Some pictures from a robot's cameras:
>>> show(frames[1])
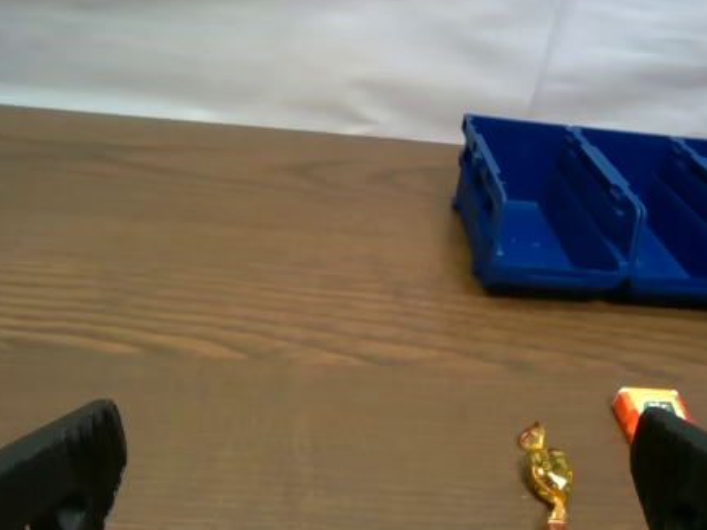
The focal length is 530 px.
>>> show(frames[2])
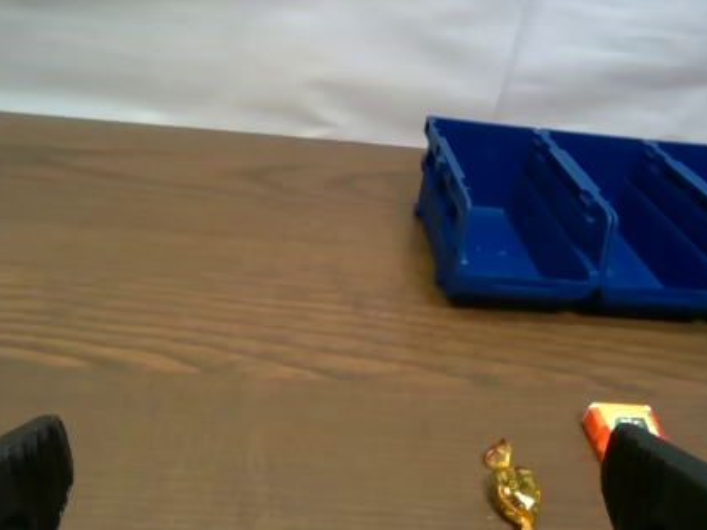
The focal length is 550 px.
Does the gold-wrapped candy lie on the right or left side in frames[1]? Right.
